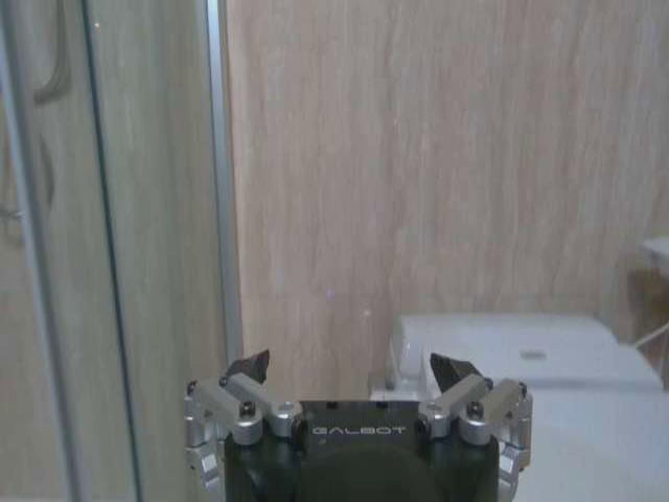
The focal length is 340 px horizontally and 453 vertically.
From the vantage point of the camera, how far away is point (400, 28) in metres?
0.722

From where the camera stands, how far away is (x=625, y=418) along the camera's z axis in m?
0.484

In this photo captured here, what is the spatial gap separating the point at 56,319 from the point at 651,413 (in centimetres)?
77.7

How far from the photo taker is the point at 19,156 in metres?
0.341

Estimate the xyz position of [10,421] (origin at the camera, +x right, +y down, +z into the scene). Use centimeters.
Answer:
(-86.6, 32.1, 88.4)

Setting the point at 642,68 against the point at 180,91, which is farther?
the point at 642,68

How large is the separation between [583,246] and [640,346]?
244 mm

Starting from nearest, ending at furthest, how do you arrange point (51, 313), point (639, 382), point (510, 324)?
point (51, 313), point (639, 382), point (510, 324)

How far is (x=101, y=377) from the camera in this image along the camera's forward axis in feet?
1.361

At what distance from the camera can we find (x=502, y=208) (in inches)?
31.19

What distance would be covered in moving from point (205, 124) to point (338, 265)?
37.0cm

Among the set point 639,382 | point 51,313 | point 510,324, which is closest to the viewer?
point 51,313

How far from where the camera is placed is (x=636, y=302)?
0.828 meters

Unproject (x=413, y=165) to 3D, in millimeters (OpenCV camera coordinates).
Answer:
(163, -157, 773)

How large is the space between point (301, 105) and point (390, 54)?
208mm

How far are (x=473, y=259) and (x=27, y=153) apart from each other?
794mm

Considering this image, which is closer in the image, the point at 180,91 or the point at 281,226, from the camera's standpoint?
the point at 180,91

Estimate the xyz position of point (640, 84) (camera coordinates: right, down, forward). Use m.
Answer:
(0.654, -0.287, 0.747)

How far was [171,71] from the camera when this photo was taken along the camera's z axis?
0.595m

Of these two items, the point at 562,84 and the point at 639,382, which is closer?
the point at 639,382

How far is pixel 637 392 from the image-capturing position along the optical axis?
533 millimetres

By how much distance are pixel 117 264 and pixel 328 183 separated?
1.481ft

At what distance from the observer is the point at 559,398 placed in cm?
51.2
